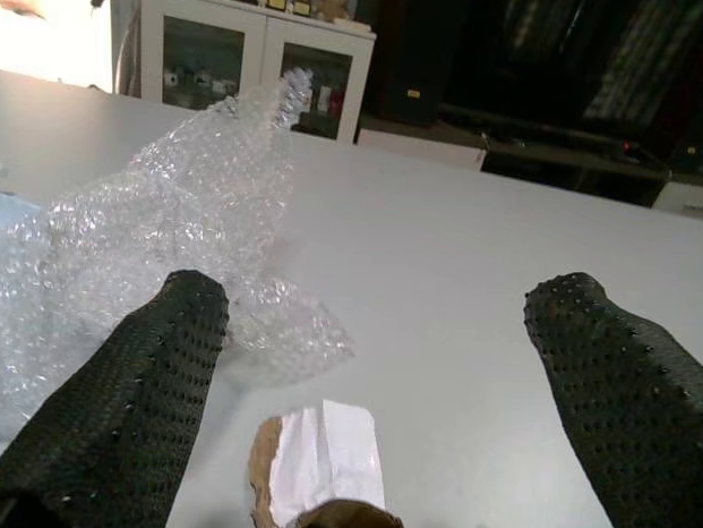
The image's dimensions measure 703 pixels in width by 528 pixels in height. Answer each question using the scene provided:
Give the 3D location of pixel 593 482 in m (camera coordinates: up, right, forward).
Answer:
(-0.038, 0.042, 0.080)

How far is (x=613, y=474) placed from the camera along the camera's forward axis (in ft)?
0.247

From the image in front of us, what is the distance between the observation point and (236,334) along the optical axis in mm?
234

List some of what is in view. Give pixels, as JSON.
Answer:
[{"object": "white cabinet", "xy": [257, 67]}]

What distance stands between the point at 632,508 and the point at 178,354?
0.075m

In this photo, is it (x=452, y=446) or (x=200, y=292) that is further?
(x=452, y=446)

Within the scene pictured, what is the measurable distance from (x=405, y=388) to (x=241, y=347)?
0.093 metres

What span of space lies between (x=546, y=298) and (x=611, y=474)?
3.5 centimetres

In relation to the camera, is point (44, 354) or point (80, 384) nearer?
point (80, 384)

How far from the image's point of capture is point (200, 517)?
17.2 centimetres

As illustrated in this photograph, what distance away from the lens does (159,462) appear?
0.219 feet

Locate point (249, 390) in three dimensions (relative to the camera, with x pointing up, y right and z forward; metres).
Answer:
(-0.062, -0.050, 0.223)

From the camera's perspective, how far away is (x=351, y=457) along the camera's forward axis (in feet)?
0.677

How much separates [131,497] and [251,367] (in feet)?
0.572

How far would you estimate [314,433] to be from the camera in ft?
0.697

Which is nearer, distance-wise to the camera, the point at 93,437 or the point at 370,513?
the point at 93,437

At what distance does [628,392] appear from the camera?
0.239 feet

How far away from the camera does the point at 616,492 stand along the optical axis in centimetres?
7.5
